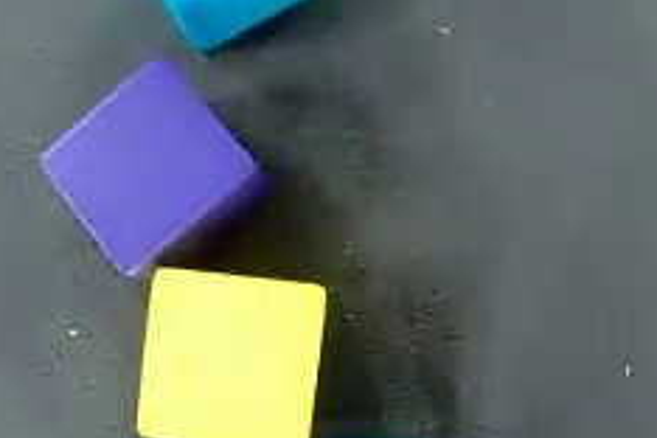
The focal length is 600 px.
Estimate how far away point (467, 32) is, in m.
0.13
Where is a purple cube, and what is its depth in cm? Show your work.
Location: (147, 169)
Edge pixels: (81, 221), (218, 118)
Size in the image = √((218 − 81)² + (221 − 118)²) = 171 px
Actual size ≈ 2.9 cm
Depth = focal length × actual size / size in the image = 600 × 2.9 / 171 = 10.2 cm
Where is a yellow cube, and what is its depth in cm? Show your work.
Location: (234, 343)
Edge pixels: (143, 353), (316, 373)
Size in the image = √((316 − 143)² + (373 − 353)²) = 174 px
Actual size ≈ 2.9 cm
Depth = focal length × actual size / size in the image = 600 × 2.9 / 174 = 10.0 cm
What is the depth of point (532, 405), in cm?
12.4
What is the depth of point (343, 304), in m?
0.13
